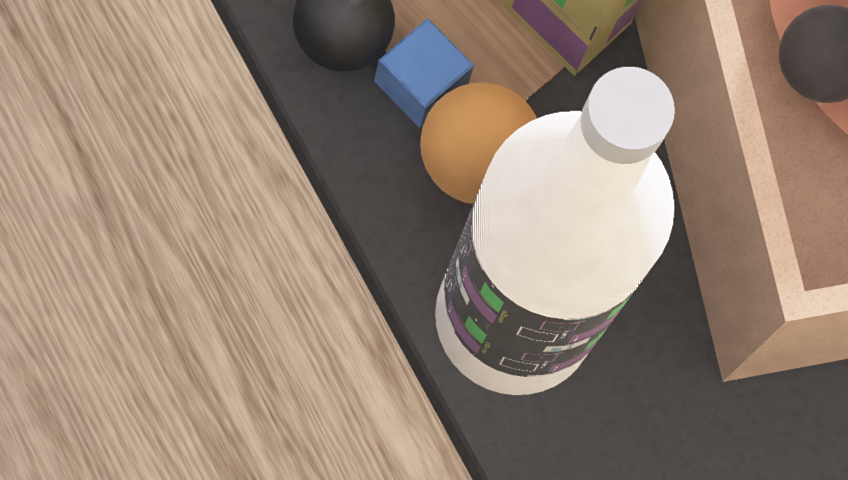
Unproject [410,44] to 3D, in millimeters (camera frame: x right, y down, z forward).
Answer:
(-6, -92, 1069)

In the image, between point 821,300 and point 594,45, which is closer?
point 821,300

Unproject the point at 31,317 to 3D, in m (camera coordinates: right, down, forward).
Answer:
(-0.342, 0.067, 1.985)

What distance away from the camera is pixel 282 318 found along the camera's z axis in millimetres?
2006

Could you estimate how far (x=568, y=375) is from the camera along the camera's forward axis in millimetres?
1059

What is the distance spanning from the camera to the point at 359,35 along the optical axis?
1056mm

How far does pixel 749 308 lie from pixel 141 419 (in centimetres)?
104.6

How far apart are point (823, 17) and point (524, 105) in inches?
5.67

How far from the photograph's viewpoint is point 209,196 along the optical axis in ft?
6.66

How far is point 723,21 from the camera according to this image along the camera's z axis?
991 millimetres

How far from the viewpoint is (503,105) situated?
1041mm

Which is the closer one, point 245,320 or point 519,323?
point 519,323

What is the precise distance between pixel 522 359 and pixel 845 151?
0.717 feet

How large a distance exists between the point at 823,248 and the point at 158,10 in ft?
3.59

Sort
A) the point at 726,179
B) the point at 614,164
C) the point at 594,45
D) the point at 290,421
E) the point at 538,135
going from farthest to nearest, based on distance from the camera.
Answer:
the point at 290,421 → the point at 594,45 → the point at 726,179 → the point at 538,135 → the point at 614,164

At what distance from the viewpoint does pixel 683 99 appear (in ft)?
3.46

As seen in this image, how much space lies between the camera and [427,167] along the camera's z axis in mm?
1056
